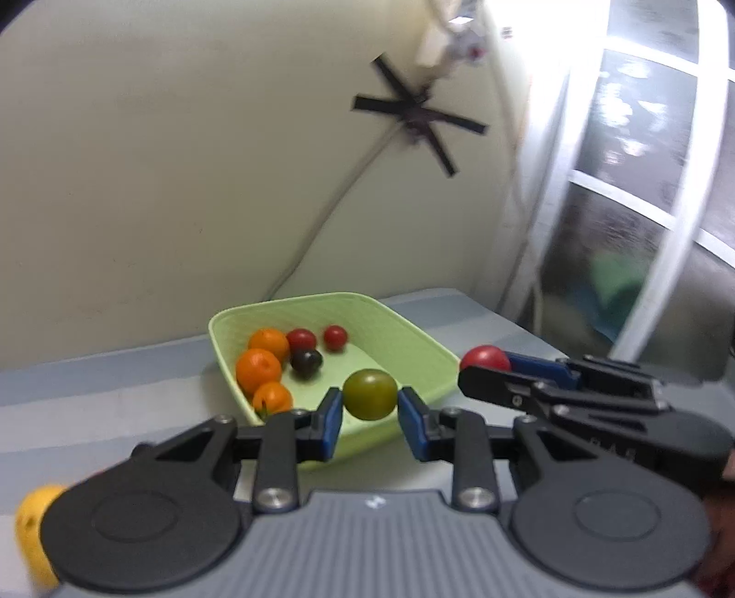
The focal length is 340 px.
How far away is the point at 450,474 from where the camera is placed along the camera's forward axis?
0.23 meters

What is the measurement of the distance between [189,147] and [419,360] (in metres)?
0.28

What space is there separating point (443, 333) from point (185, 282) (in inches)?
11.90

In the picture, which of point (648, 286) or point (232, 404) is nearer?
point (232, 404)

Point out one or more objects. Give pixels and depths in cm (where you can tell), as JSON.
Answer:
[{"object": "green tomato", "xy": [370, 394], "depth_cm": 13.9}, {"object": "window", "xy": [643, 184]}]

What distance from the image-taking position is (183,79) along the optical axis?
19.9 cm

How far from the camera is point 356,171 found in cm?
35.3

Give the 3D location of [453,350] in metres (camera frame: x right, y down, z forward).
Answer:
(0.091, 0.042, 0.386)

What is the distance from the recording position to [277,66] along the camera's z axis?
0.24 m

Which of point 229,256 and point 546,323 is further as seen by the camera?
point 546,323

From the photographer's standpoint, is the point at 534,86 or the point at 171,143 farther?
the point at 534,86

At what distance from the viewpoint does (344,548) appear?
48 mm

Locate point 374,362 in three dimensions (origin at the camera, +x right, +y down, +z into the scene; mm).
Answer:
(0, 47, 340)

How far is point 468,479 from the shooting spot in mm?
67

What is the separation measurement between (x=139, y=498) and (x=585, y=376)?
207 millimetres

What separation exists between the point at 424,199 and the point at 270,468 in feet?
1.38

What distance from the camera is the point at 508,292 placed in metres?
0.61

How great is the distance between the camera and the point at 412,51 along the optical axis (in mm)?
302
